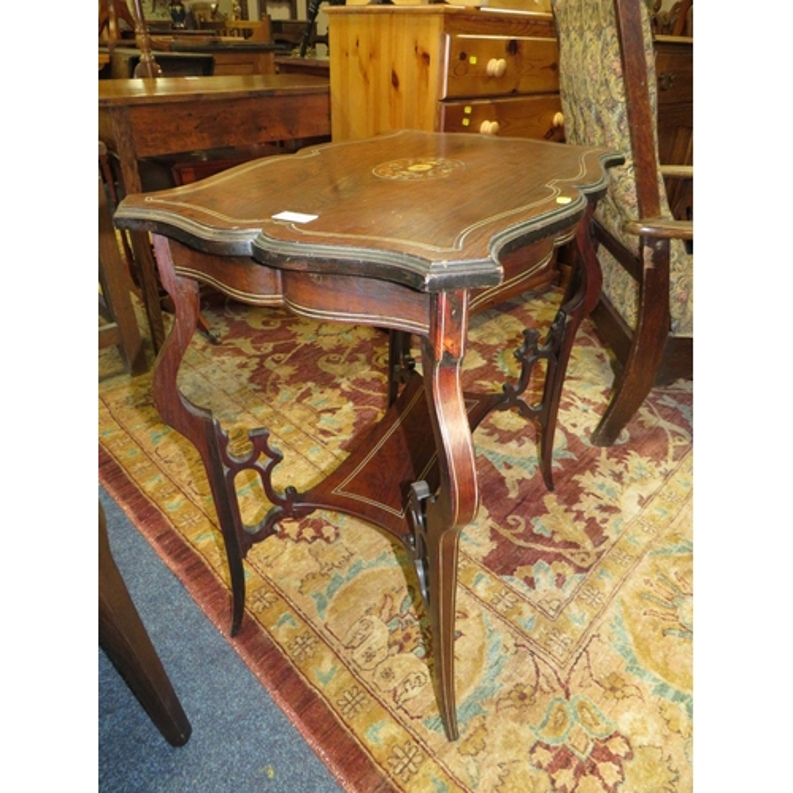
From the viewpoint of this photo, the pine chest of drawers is 1.88m away.
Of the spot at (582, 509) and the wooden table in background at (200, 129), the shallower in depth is the spot at (582, 509).
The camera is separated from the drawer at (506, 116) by 2.12m.
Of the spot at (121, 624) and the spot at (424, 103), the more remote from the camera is the spot at (424, 103).
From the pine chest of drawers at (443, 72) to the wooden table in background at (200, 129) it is 0.59m.
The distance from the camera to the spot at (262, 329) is 2.35m.
